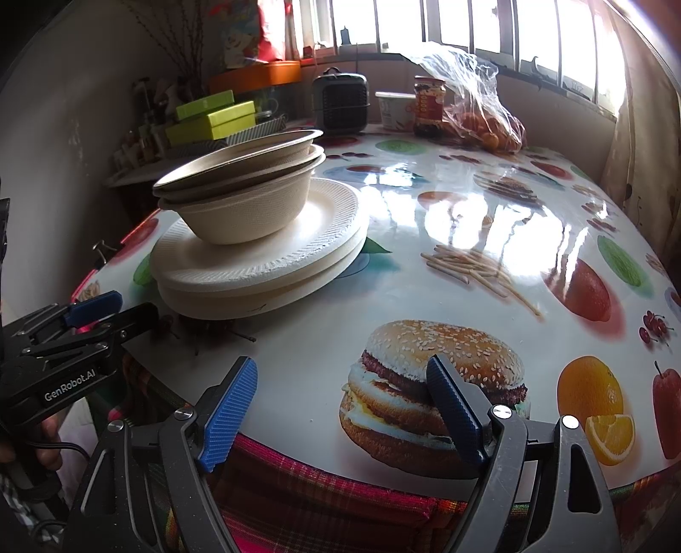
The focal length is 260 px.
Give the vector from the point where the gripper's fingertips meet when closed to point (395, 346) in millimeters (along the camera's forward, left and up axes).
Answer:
(3, -28, 7)

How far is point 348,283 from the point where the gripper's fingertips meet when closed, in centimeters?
5.5

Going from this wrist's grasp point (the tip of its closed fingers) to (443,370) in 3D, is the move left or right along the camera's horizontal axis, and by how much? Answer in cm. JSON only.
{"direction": "right", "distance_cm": 4.1}

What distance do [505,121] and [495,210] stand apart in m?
0.36

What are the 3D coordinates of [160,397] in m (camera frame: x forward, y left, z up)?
(0.119, 0.106, -0.064)

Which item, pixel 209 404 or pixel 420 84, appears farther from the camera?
pixel 420 84

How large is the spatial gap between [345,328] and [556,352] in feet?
0.43

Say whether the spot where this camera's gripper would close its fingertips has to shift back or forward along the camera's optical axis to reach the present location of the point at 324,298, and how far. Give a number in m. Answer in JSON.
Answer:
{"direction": "forward", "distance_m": 0.030}

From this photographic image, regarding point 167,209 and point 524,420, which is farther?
point 167,209

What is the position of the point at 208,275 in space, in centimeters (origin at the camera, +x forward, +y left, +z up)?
(13.7, 7.5, 0.8)

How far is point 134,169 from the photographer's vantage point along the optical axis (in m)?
0.70

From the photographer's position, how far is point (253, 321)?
15.1 centimetres

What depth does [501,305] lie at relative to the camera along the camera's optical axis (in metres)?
0.14

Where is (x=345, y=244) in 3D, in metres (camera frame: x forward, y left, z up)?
(0.156, -0.003, 0.027)

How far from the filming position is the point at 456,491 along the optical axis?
7.7cm

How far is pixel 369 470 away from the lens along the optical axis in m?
0.09

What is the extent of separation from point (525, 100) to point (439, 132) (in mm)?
381

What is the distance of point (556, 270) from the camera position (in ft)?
0.53

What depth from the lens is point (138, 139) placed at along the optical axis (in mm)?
636

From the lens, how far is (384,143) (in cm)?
40.8

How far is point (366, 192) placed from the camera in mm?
259

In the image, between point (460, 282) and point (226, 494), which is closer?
point (226, 494)

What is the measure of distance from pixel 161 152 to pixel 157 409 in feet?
2.92

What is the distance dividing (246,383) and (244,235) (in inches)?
3.84

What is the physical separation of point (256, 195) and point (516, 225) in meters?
0.23

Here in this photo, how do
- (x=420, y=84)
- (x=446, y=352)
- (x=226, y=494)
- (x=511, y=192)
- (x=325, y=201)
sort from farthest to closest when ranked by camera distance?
(x=420, y=84), (x=511, y=192), (x=325, y=201), (x=446, y=352), (x=226, y=494)

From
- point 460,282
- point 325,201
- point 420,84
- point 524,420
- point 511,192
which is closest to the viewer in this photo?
point 524,420
